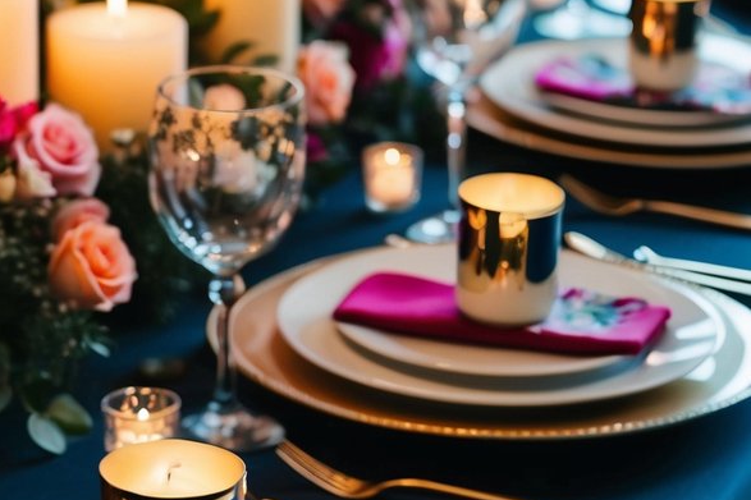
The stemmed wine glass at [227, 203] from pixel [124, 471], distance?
It comes to 0.8 ft.

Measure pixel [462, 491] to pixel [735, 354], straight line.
Roughly 0.8 ft in a straight line.

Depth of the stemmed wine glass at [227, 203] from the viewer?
It's roughly 5.3 ft from the lens.

